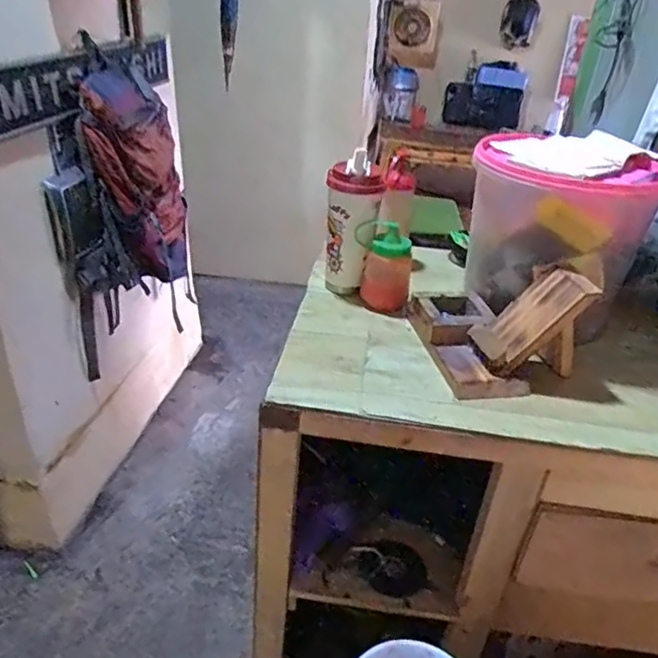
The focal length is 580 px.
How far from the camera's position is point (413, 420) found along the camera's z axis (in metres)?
0.670

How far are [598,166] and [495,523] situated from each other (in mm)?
465

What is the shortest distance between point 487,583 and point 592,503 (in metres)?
0.195

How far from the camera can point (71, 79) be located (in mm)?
1523

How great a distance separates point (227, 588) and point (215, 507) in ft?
0.922

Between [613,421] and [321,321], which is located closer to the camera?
[613,421]

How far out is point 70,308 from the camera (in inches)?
63.86

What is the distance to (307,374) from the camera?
0.741m

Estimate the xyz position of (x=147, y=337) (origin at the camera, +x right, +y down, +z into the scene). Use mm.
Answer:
(-632, 30, 2014)

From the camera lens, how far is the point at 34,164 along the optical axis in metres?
1.750

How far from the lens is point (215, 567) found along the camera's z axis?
5.459 feet

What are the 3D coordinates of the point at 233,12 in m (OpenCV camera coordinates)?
(-0.430, -1.423, 2.606)

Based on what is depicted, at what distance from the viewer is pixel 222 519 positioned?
180.7 centimetres

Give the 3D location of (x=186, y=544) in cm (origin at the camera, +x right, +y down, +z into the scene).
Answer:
(-42.9, 64.9, 174.7)

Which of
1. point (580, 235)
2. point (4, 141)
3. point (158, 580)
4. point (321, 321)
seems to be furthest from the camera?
point (158, 580)

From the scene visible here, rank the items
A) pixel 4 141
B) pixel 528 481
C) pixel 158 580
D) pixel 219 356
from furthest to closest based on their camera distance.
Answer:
pixel 219 356 → pixel 158 580 → pixel 4 141 → pixel 528 481

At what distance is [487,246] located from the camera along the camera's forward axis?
0.856 metres

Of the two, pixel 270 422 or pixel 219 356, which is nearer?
pixel 270 422

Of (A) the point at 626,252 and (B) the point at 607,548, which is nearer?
(B) the point at 607,548

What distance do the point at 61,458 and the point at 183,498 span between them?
0.401 m

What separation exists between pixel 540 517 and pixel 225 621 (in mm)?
1177

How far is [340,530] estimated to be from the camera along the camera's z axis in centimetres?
88.0

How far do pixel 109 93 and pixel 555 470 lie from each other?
1477 mm
